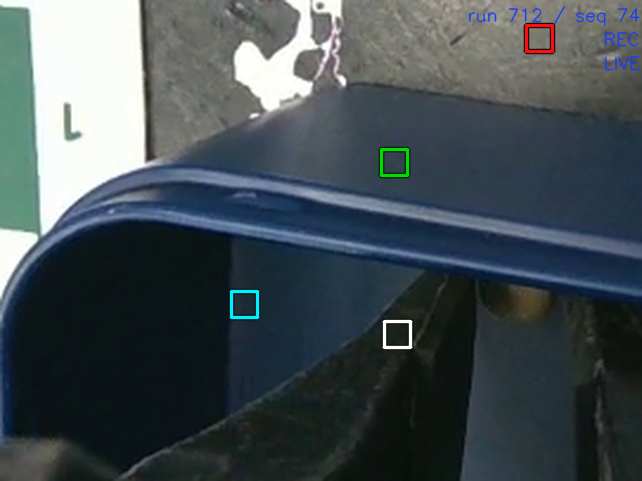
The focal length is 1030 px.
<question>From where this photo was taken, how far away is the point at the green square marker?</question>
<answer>11.4cm.</answer>
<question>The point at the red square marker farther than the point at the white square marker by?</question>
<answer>3.0cm.</answer>
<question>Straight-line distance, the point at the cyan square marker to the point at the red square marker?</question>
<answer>6.4cm.</answer>
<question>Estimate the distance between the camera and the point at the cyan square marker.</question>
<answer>17.2cm.</answer>
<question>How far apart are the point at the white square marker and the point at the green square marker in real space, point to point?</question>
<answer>1.9cm.</answer>
